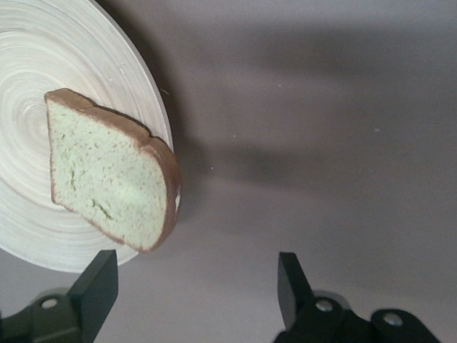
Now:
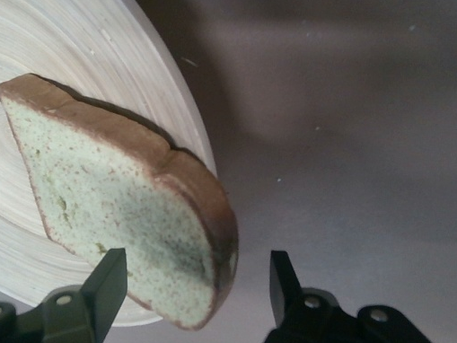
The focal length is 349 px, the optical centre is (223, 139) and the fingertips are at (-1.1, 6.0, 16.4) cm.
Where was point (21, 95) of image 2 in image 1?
[63, 99]
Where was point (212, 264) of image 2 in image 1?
[166, 198]
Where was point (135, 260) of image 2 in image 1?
[118, 206]
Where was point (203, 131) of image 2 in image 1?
[168, 127]
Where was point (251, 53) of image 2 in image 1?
[200, 90]
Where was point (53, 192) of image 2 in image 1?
[67, 164]
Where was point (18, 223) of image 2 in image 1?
[26, 194]
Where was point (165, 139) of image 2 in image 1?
[147, 130]
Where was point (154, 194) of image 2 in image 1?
[138, 157]
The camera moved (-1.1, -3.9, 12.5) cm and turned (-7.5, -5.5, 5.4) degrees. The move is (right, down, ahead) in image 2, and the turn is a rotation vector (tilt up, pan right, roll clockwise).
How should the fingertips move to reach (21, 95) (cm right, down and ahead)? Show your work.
Match in image 1: (63, 99)
Lens distortion: small
Corrected for the turn = (63, 99) rotated by (7.5, 5.5, -5.4) degrees = (94, 68)
Shift in x = 94 - 21 = 73 px
Pixels from centre = 94 - 223 = -129 px
Depth = (focal length * move right - pixels from centre * move ahead) / shift = (349 * (-1.1) - (-129) * 12.5) / 73 = (-383.9 - (-1612.5)) / 73 = 1228.6 / 73 = 16.8 cm
Right of the camera = (x - centre x) * depth / focal length = (21 - 223) * 16.8 / 349 = -9.7 cm
Down from the camera = (y - centre y) * depth / focal length = (95 - 139) * 16.8 / 349 = -2.1 cm
From the fingertips = (right, down, depth) - fingertips = (-9.7, -2.1, 16.8) - (-1.1, 6.0, 16.4) = (-8.6, -8.1, 0.4) cm
Between the fingers? no
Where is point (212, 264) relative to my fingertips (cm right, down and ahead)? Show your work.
Match in image 1: (166, 198)
Lens distortion: small
Corrected for the turn = (166, 198) rotated by (7.5, 5.5, -5.4) degrees = (204, 155)
Shift in y = 155 - 264 = -109 px
Pixels from centre = 155 - 139 = 16 px
Depth = (focal length * move down - pixels from centre * move ahead) / shift = (349 * (-3.9) - 16 * 12.5) / (-109) = (-1361.1 - 200) / (-109) = -1561.1 / (-109) = 14.3 cm
Right of the camera = (x - centre x) * depth / focal length = (212 - 223) * 14.3 / 349 = -0.5 cm
Down from the camera = (y - centre y) * depth / focal length = (264 - 139) * 14.3 / 349 = 5.1 cm
From the fingertips = (right, down, depth) - fingertips = (-0.5, 5.1, 14.3) - (-1.1, 6.0, 16.4) = (0.6, -0.9, -2.1) cm
Between the fingers? maybe
